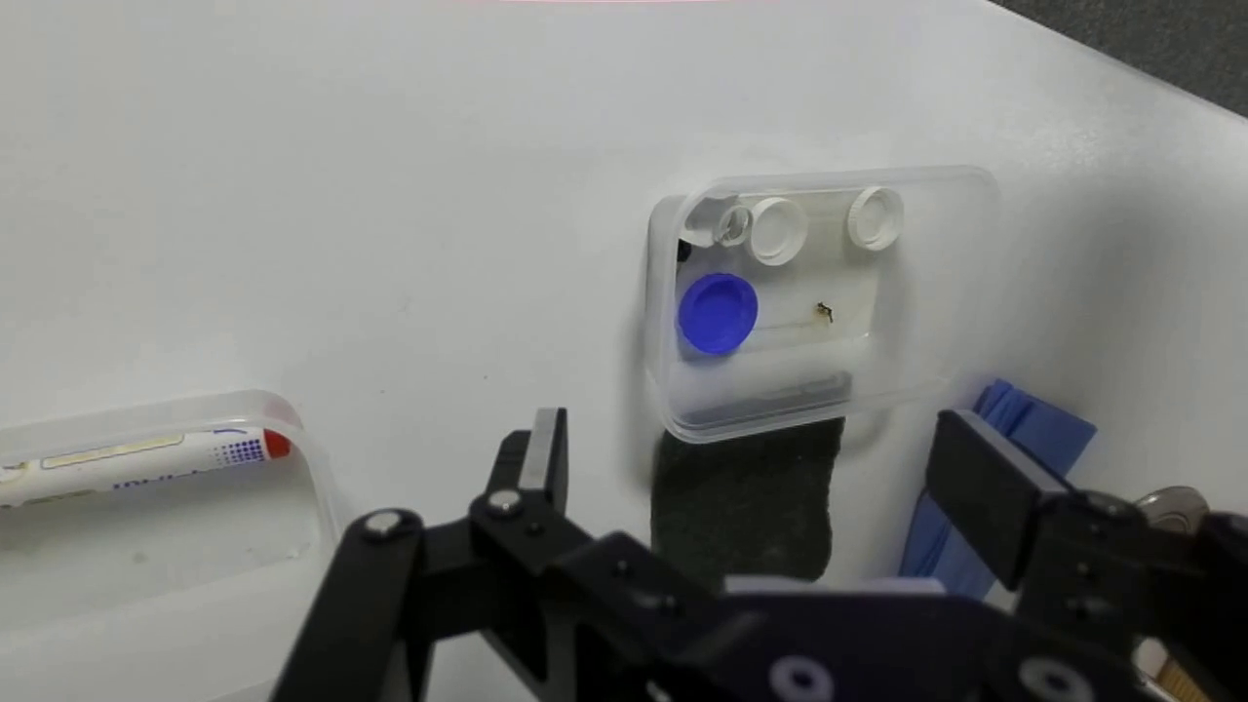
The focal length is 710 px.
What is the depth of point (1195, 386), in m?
0.551
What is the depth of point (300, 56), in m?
0.242
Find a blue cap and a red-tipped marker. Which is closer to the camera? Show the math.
Blue cap: pixel (718, 312), depth ≈ 34.0 cm
Red-tipped marker: pixel (147, 467), depth ≈ 25.4 cm
Comparison: 25.4 < 34.0
Closer: red-tipped marker
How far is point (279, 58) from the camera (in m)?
0.240
